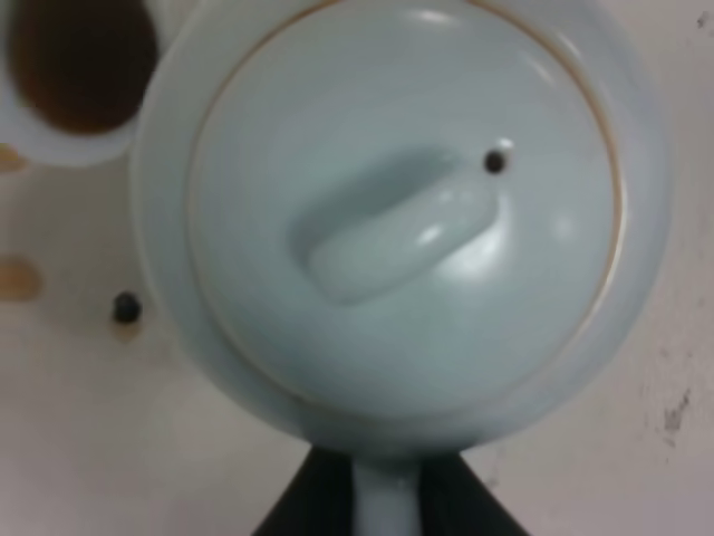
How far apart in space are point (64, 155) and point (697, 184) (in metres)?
0.194

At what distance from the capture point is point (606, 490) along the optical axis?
0.710 ft

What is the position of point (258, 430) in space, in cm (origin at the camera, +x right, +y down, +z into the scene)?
(-3.5, 5.2, 22.7)

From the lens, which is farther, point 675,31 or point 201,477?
point 201,477

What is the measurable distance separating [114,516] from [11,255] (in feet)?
0.316

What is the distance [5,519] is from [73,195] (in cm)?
12.1

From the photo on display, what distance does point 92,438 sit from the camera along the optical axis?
0.770ft

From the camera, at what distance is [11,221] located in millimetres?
225

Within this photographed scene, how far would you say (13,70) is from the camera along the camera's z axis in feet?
0.712

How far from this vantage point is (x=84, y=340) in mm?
229

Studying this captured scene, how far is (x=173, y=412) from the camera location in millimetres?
229

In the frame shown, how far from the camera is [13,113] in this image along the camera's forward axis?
21.9 centimetres

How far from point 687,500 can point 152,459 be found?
175 mm

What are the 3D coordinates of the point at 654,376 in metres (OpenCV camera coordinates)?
(0.089, 0.032, 0.208)

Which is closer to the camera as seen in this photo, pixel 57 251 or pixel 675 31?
pixel 675 31

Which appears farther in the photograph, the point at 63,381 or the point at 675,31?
the point at 63,381

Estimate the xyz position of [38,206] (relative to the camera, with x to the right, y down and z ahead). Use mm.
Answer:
(-106, -22, 223)

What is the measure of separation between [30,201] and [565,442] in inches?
7.43

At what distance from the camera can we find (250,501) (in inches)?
9.11

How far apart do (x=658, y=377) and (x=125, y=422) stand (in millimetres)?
174

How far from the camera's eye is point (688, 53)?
19.2cm
